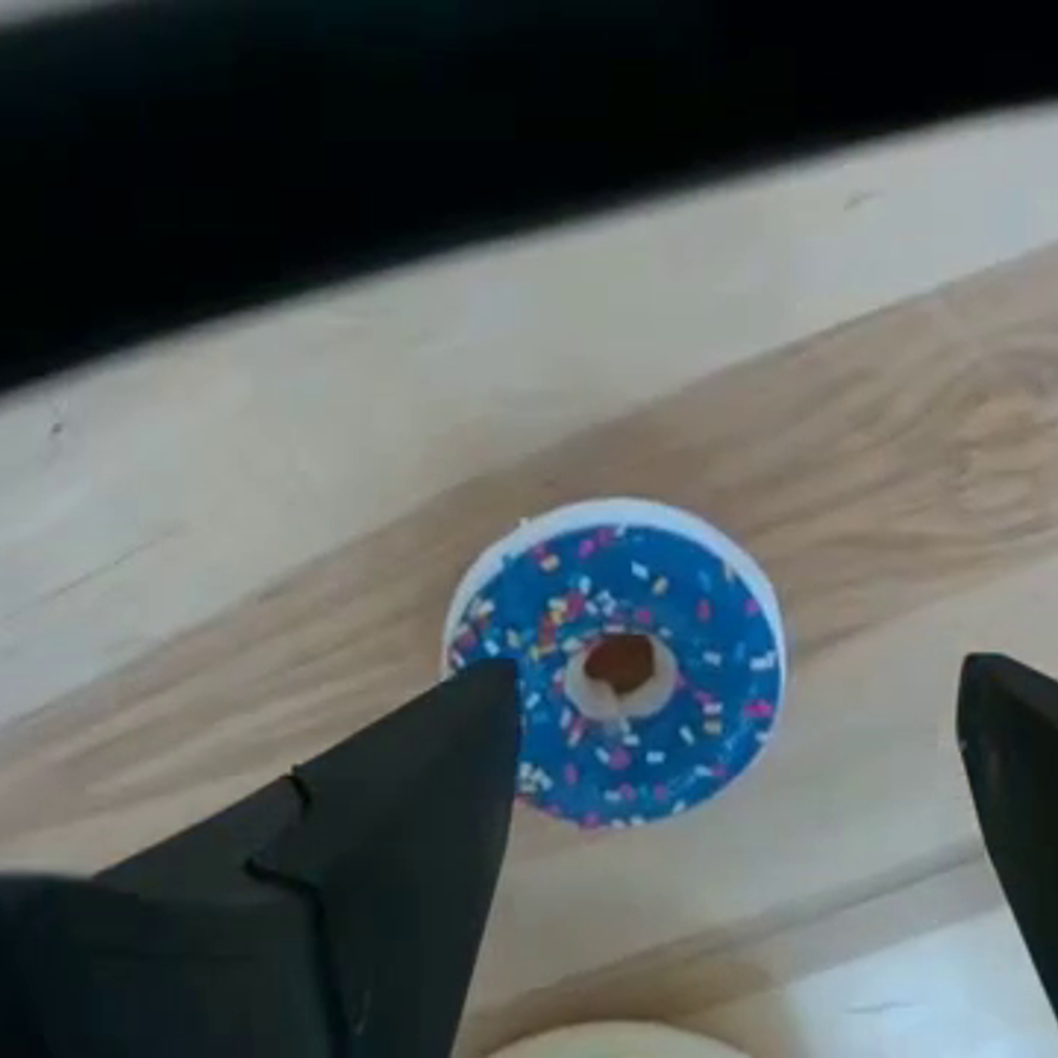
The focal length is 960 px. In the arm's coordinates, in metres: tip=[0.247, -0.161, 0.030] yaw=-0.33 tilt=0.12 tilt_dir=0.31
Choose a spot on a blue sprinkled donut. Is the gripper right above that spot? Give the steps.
Blue sprinkled donut: at (612, 568)
Going straight down, the gripper lands at: (716, 620)
Gap right in the picture ≈ -0.014 m
Gap up in the picture ≈ 0.008 m
Picture right, in the arm's axes = (cos(yaw), sin(yaw)) = (cos(-0.33), sin(-0.33)) = (0.946, -0.324)
Picture up, in the arm's axes = (-sin(yaw), cos(yaw)) = (0.324, 0.946)
Move = gap right * picture right + gap up * picture up = -0.014 * (0.946, -0.324) + 0.008 * (0.324, 0.946) = (-0.011, 0.012) m
New position = tip + move = (0.247, -0.161) + (-0.011, 0.012) = (0.236, -0.149) m
Length of the move = sqrt((-0.011)^2 + 0.012^2) = 0.016 m
Lined up (within 0.02 m)? 0.016 < 0.02, so yes
